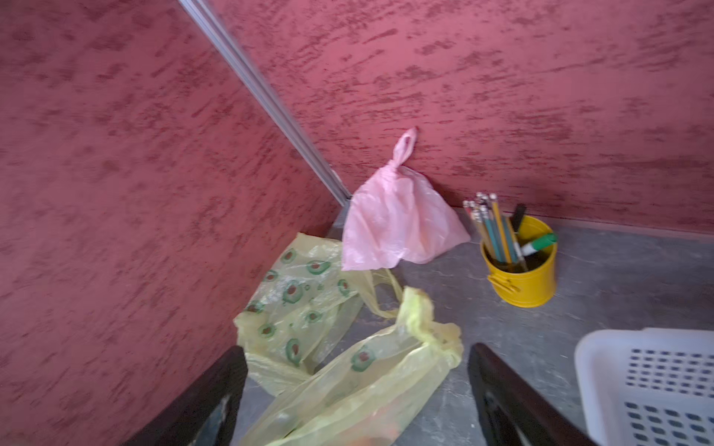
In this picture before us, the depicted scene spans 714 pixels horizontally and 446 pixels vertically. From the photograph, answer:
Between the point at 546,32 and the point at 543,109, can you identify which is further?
the point at 543,109

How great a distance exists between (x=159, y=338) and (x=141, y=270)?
147 mm

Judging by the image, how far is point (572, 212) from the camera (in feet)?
1.484

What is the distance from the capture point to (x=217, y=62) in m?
0.554

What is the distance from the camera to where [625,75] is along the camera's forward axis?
0.272m

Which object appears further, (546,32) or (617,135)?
(617,135)

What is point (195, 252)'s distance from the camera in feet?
1.865

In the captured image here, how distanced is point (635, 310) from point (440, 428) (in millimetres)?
318

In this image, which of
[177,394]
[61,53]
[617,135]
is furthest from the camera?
[177,394]

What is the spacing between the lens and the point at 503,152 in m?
0.428

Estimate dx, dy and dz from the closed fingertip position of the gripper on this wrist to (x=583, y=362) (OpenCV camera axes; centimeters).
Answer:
(25.0, 9.5, 17.6)

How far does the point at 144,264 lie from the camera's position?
50.4 centimetres

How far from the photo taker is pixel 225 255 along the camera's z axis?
24.28 inches

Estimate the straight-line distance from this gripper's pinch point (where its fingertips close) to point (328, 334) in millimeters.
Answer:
513

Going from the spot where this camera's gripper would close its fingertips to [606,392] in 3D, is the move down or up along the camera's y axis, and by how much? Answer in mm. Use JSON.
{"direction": "down", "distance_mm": 140}

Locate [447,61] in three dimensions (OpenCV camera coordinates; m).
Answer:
(0.135, -0.207, 0.355)

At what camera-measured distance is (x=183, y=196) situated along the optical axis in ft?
1.764

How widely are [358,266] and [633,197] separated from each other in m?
0.437

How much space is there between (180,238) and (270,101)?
14.52 inches

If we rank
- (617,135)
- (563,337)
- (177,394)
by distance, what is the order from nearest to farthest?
(617,135) < (563,337) < (177,394)

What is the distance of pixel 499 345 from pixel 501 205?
10.43 inches

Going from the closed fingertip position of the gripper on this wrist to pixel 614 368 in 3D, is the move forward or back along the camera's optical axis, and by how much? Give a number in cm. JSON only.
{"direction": "forward", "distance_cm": 18.7}

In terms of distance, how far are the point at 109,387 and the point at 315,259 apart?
1.521 feet

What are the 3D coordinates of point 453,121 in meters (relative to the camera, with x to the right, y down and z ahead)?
(0.172, -0.155, 0.429)

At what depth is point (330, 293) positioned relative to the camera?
598 mm

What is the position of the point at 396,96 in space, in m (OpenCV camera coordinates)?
(0.079, -0.203, 0.448)

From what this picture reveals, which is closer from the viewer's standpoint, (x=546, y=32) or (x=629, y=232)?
(x=546, y=32)
